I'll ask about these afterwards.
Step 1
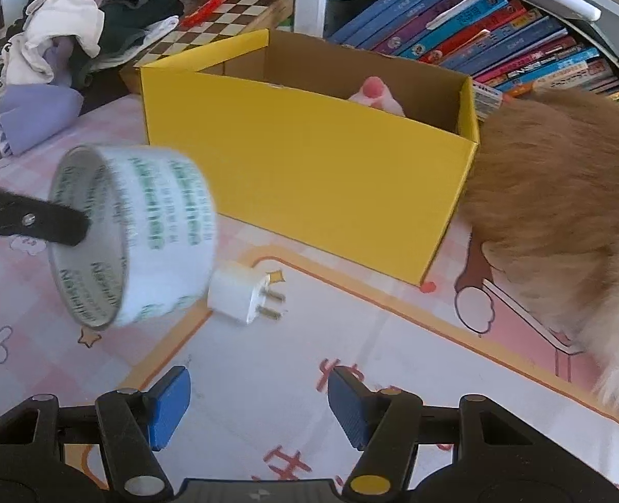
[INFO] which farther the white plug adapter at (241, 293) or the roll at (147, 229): white plug adapter
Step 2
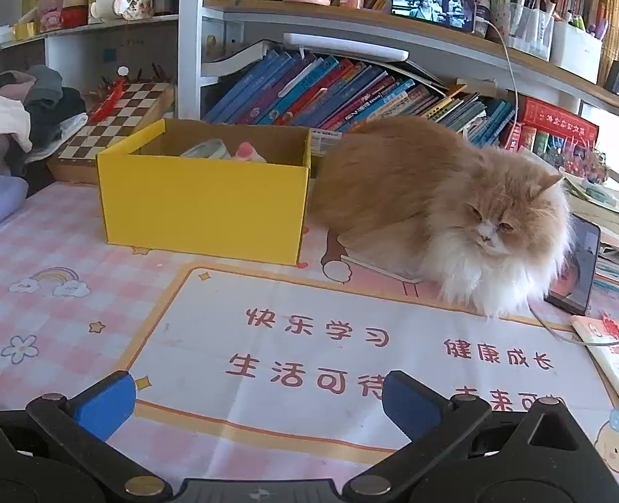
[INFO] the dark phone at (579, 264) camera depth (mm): 466
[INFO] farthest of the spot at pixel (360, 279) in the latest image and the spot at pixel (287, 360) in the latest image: spot at pixel (360, 279) in the latest image
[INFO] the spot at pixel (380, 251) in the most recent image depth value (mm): 473
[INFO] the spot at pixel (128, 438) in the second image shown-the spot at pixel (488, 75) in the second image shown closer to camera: spot at pixel (128, 438) in the second image shown
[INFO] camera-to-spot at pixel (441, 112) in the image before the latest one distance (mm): 385
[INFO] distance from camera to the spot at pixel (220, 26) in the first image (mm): 499
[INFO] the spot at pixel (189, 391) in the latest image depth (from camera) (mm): 269
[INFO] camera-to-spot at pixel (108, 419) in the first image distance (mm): 70
